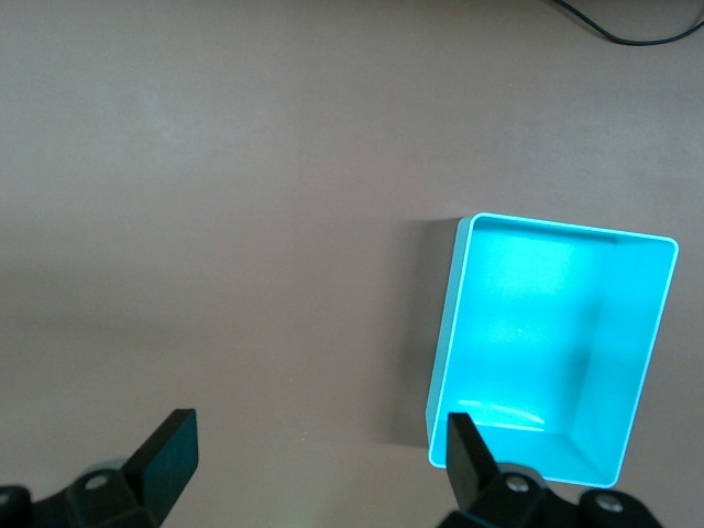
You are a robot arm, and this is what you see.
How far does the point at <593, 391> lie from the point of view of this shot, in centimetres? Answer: 60 cm
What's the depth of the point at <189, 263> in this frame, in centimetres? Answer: 59 cm
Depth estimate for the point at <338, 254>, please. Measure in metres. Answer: 0.59 m
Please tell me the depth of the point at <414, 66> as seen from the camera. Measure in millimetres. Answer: 544 mm
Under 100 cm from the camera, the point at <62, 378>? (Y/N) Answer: Y
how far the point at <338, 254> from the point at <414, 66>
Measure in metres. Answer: 0.26 m
